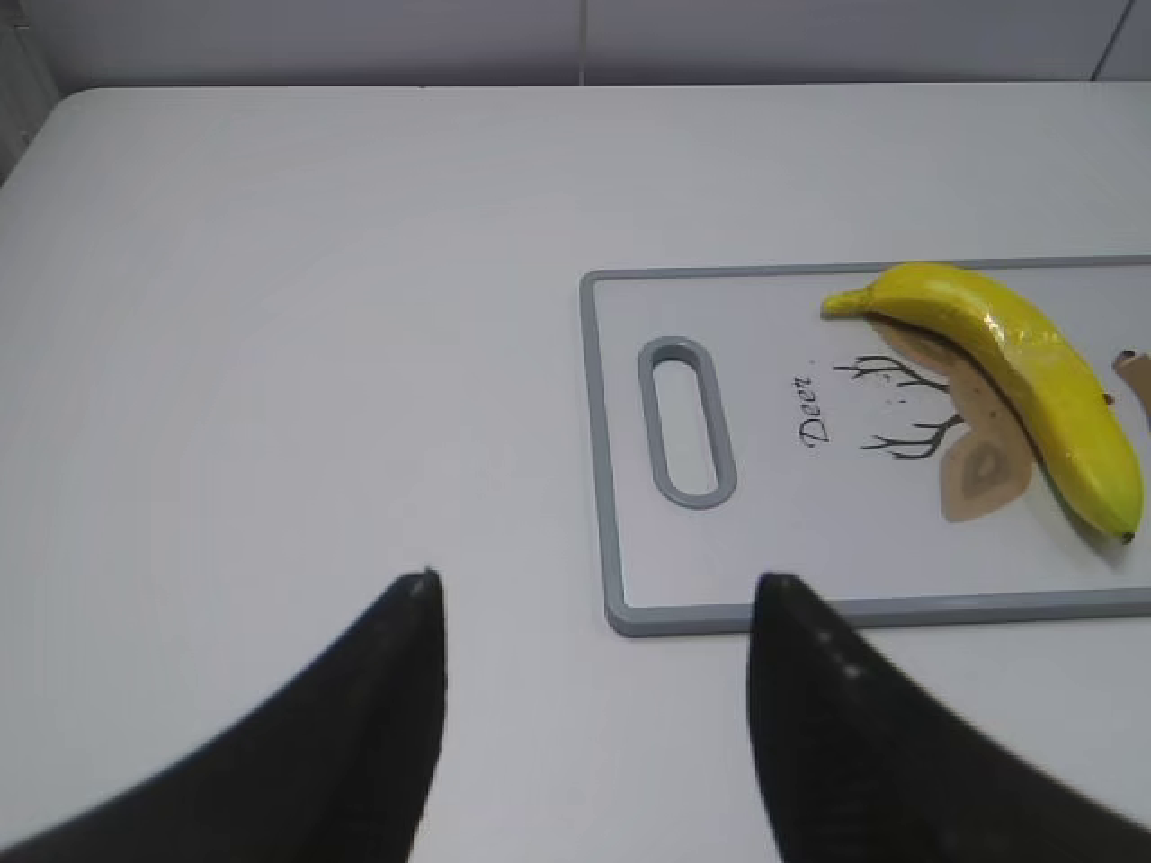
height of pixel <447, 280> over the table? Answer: About 0.0cm
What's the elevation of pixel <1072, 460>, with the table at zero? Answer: About 3.0cm
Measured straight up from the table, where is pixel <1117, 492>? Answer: About 3.4cm
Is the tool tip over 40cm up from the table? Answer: No
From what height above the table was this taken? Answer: About 34.9cm
